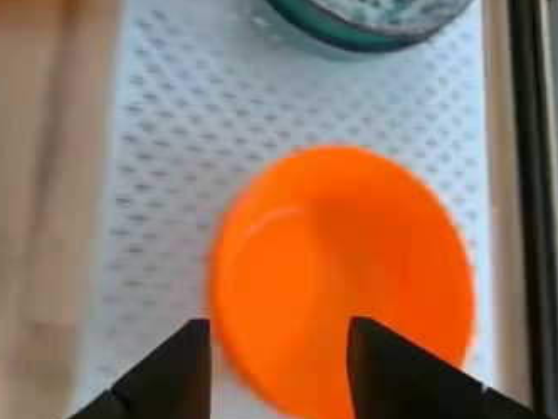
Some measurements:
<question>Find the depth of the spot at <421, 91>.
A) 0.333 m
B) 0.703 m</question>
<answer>A)</answer>
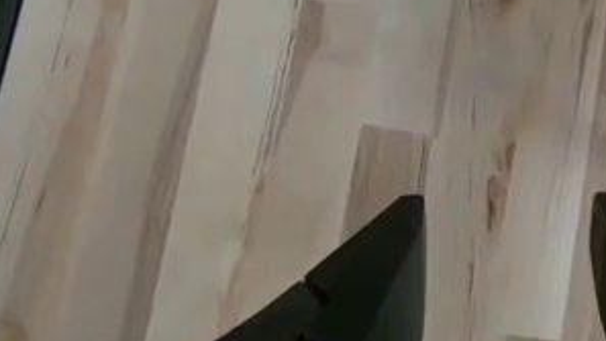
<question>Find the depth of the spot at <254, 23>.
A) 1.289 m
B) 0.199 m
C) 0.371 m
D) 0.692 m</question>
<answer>C)</answer>
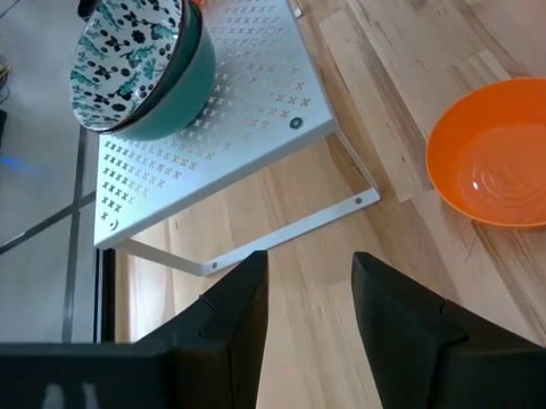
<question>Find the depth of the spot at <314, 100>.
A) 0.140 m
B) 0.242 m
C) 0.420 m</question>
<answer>B)</answer>
